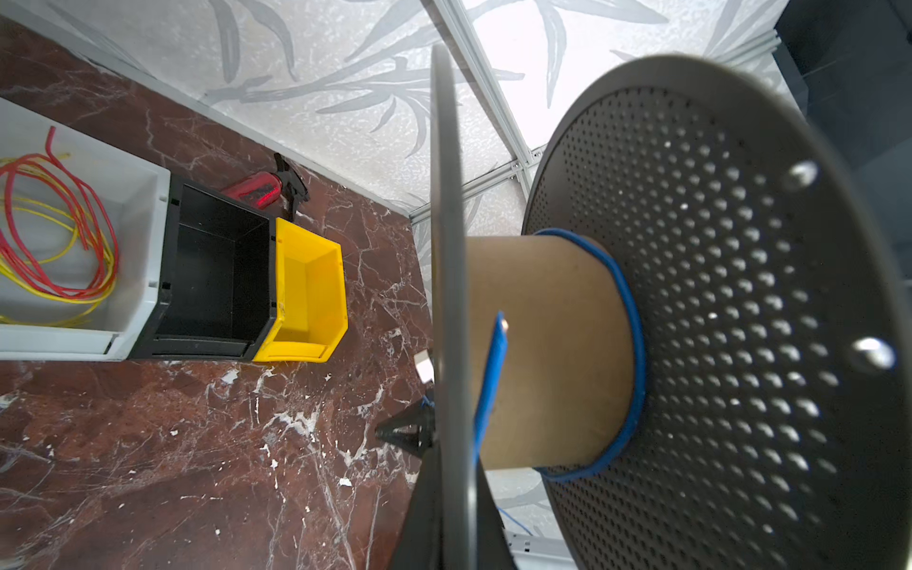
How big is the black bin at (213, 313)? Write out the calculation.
True span ≈ 18.0 cm
Edges: (198, 358), (234, 201)
Apparent span = sqrt((234 - 198)^2 + (358 - 201)^2) = 161 px
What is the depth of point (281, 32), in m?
0.449
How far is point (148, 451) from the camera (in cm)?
32.3
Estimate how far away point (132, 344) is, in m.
0.303
